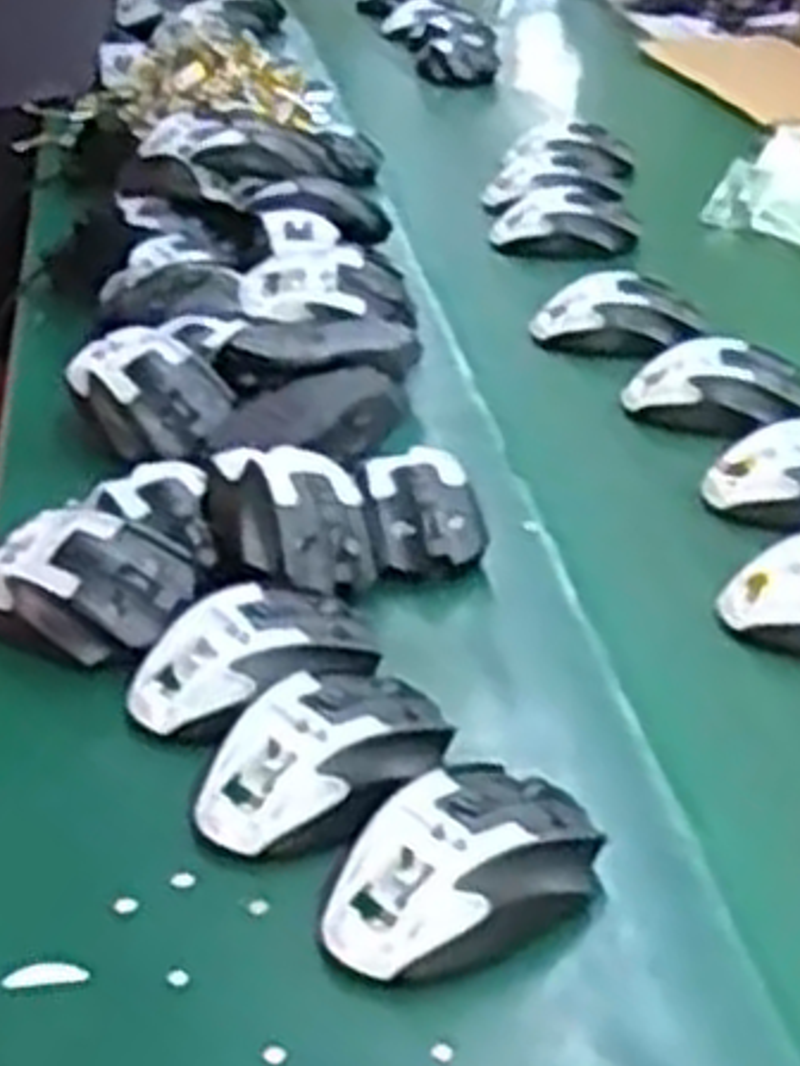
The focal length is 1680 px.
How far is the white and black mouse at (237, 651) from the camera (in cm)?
76.3
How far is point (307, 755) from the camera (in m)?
0.68
